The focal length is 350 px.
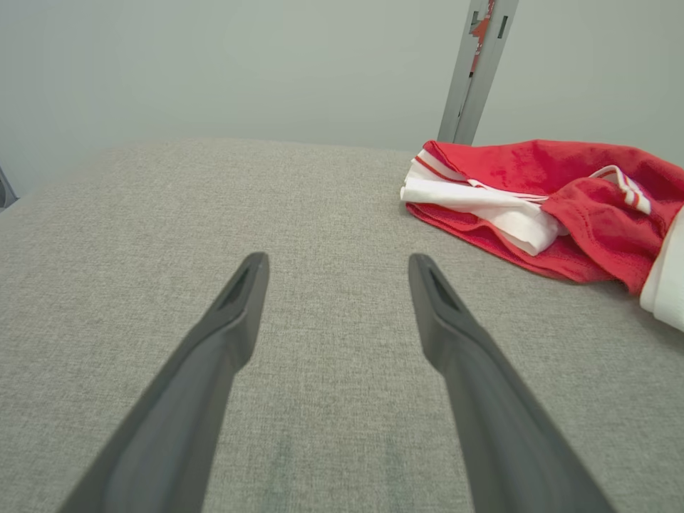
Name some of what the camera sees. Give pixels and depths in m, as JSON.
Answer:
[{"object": "garment", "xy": [592, 206], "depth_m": 0.236}]

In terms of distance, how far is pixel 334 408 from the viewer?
172mm

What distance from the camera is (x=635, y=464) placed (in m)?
0.17

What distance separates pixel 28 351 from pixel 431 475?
0.713ft

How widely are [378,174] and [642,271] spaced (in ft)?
0.73

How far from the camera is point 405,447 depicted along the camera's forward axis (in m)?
0.16

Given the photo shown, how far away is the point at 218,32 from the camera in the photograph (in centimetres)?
57.0

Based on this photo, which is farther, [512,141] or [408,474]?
[512,141]

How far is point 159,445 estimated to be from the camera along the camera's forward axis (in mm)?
56

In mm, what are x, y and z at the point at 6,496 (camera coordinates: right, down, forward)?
(-140, 101, 134)

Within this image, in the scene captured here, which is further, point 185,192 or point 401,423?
point 185,192

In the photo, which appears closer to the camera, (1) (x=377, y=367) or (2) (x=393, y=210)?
(1) (x=377, y=367)

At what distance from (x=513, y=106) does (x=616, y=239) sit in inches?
20.96

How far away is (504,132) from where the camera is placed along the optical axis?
2.290ft

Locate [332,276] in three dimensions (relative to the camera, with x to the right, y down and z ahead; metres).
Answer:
(-0.006, 0.013, 0.234)

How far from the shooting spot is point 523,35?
0.59 m

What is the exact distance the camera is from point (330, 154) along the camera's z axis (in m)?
0.39

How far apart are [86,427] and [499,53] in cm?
74.6
